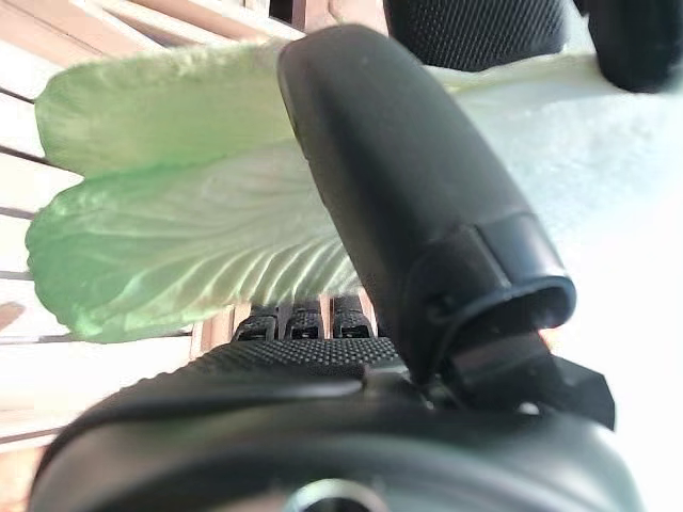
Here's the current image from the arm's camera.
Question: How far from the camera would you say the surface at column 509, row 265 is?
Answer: about 5.1 cm

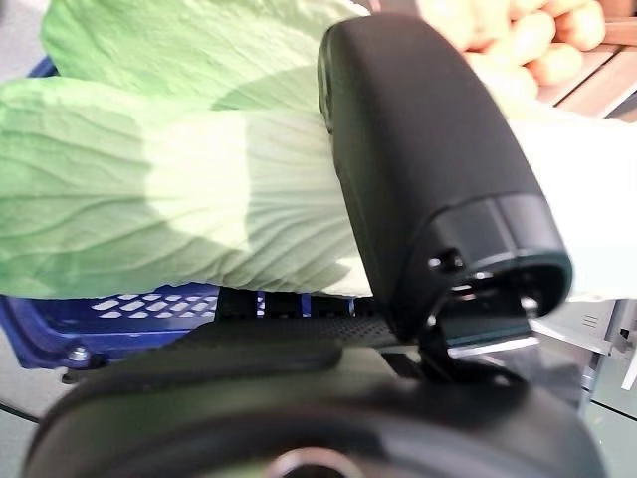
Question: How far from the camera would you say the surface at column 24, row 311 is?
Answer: about 22.0 cm

